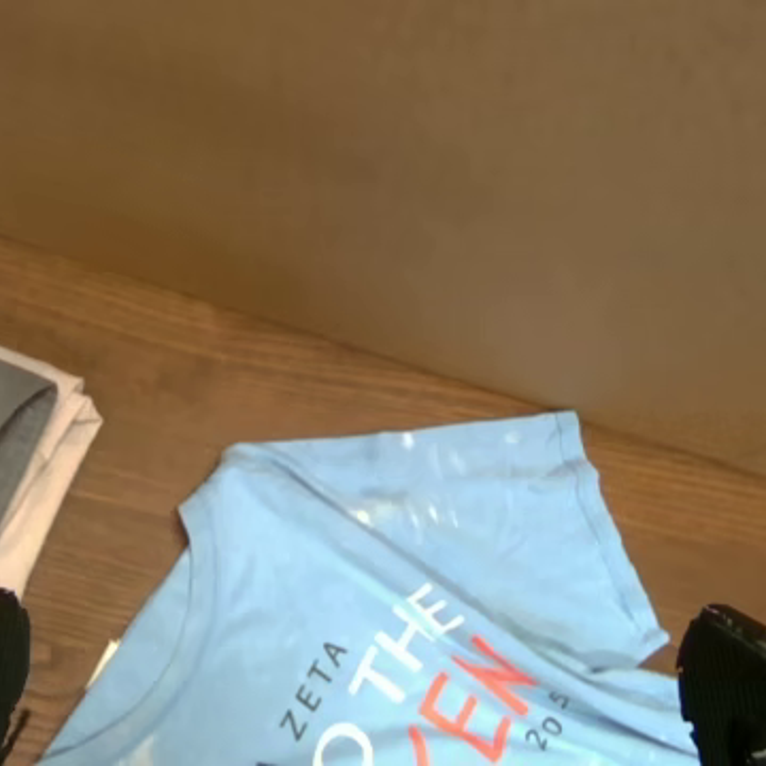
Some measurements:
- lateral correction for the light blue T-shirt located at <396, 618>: right
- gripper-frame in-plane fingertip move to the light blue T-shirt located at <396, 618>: 2.3 cm right; 25.9 cm down
